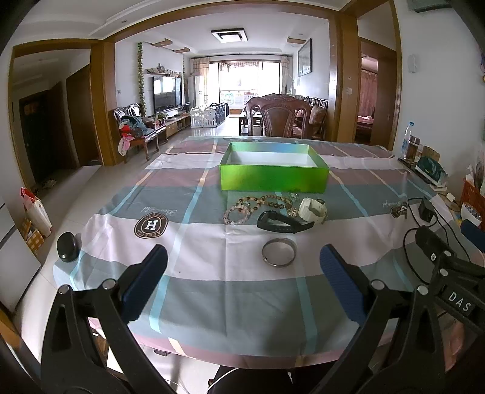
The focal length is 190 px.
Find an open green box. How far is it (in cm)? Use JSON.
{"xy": [274, 177], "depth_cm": 45.1}
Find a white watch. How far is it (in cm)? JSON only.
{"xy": [313, 209], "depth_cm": 37.3}
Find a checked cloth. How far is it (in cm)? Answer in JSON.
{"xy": [212, 287], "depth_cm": 24.5}
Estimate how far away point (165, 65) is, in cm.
374.2
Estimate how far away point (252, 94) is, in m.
5.44
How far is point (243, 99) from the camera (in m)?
5.55
